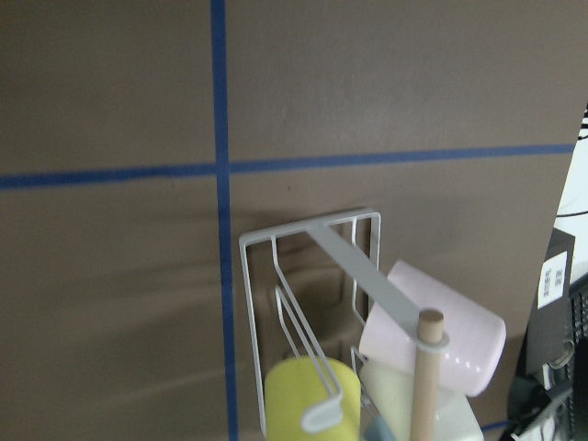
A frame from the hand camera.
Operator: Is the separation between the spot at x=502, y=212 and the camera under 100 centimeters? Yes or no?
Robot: Yes
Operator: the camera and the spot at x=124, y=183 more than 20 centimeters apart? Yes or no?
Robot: Yes
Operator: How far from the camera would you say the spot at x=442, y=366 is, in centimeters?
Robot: ~27.1 centimeters
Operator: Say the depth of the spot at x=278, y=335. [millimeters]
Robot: ~409 millimeters
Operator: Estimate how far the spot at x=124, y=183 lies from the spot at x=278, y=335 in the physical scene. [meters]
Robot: ~0.203 meters
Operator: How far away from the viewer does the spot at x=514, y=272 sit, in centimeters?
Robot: ~51.3 centimeters
